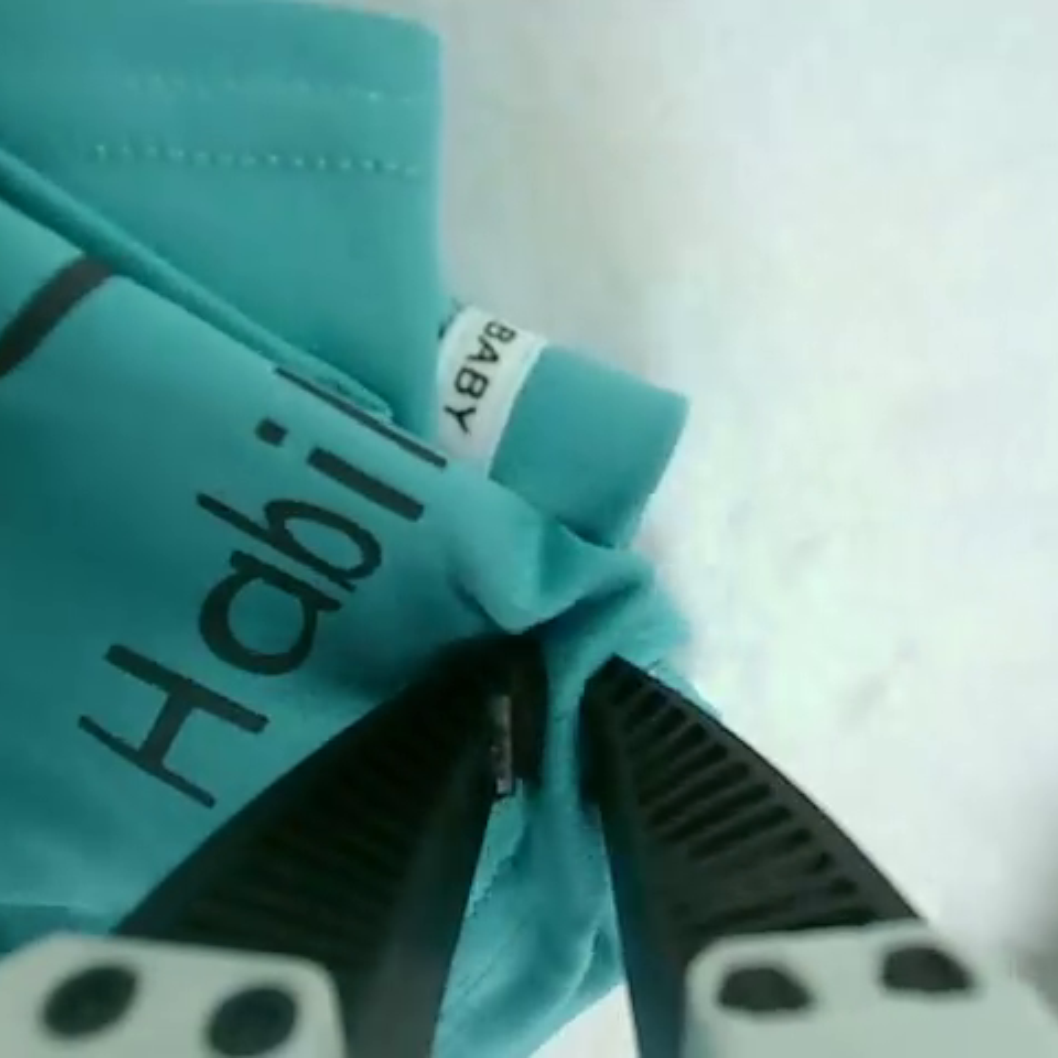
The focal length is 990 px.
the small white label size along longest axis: 16 millimetres
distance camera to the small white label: 111 millimetres
